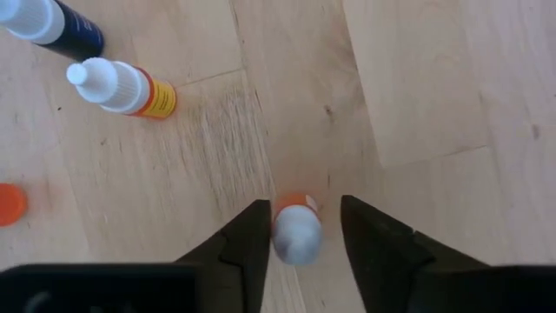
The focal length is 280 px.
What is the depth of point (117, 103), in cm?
9.0
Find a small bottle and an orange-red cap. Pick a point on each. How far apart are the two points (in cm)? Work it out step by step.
Small bottle: pixel (115, 85), depth: about 8.5 cm
Orange-red cap: pixel (12, 195), depth: about 12.5 cm
Offset across the image: about 8.0 cm
Depth offset = 12.5 - 8.5 = 4.0 cm
Straight-line distance = sqrt(offset across the image^2 + depth offset^2) = sqrt(8.0^2 + 4.0^2) = 8.9 cm
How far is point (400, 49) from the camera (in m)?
0.12
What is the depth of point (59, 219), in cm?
13.0
